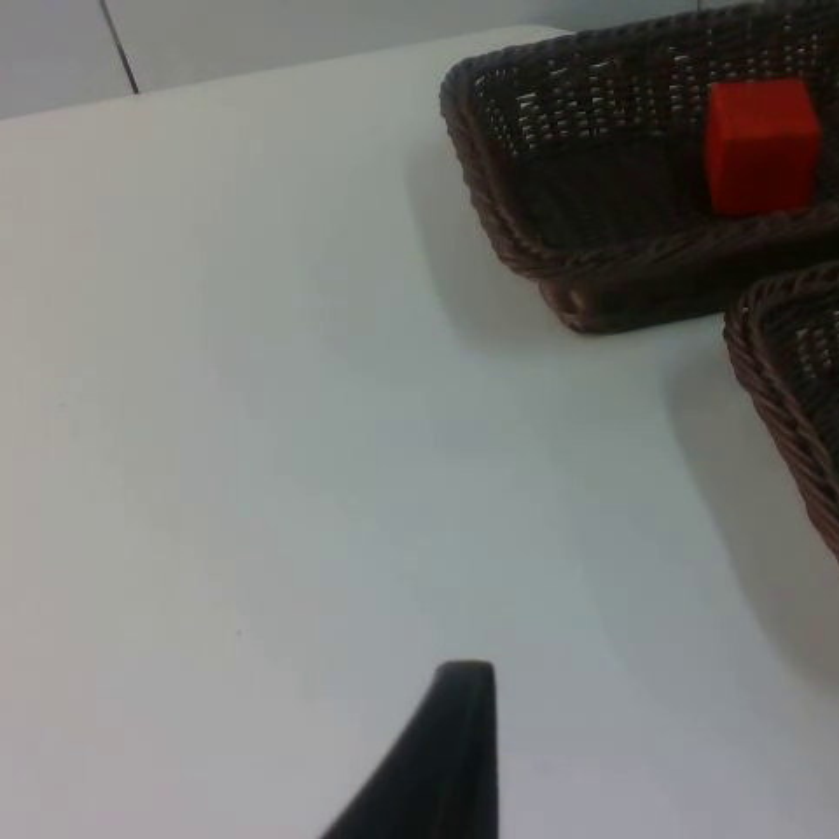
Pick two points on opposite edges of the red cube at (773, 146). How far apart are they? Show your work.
True size ~ 5.8 cm
Edge pixels: (705, 146), (818, 146)
Apparent size = 818 - 705 = 113 px
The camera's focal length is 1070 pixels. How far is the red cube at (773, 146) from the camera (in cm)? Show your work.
Distance from the camera = focal length * true size / apparent size = 1070 * 5.8 / 113 = 54.9 cm
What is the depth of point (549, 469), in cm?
49.8
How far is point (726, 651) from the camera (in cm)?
43.5
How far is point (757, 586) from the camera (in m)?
0.45
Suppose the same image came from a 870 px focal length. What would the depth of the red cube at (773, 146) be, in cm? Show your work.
Distance from the camera = focal length * true size / apparent size = 870 * 5.8 / 113 = 44.7 cm
